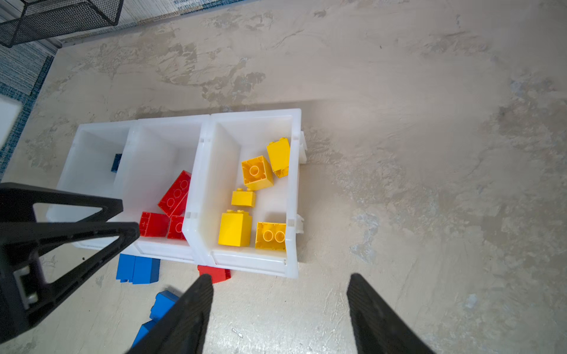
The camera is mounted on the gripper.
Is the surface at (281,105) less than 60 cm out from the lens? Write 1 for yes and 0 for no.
1
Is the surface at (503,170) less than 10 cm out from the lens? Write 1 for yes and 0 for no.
0
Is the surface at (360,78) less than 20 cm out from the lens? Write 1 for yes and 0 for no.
0
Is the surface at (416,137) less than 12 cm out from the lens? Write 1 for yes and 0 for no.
0
